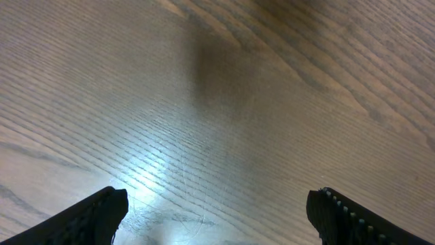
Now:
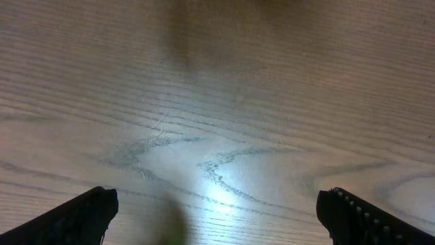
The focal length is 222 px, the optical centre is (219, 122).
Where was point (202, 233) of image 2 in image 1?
out of view
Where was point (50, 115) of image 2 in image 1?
[85, 166]
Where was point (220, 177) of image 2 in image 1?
out of view
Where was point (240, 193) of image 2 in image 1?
out of view
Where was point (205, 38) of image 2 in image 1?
[247, 142]
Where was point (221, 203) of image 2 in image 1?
out of view
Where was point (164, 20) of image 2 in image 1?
[219, 119]
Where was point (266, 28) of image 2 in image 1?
[298, 148]
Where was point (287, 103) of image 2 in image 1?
[297, 211]
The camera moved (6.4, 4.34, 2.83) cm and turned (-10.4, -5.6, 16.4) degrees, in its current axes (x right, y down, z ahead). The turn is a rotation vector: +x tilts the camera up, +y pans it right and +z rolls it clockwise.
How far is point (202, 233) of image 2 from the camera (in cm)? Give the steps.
In image 1: out of view, so can't triangulate
Estimated depth ≈ 26.5 cm
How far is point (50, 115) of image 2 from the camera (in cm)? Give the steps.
In image 1: (85, 166)
Lens distortion: small
With the camera's turn undone = (85, 166) rotated by (10.4, 5.6, -16.4) degrees = (127, 155)
Parallax in x = 127 - 50 = 77 px
Pixels from centre = 127 - 219 = -92 px
Depth = (focal length * move right - pixels from centre * move ahead) / parallax = (222 * 6.4 - (-92) * 2.83) / 77 = (1420.8 - (-260.36)) / 77 = 1681.16 / 77 = 21.8 cm
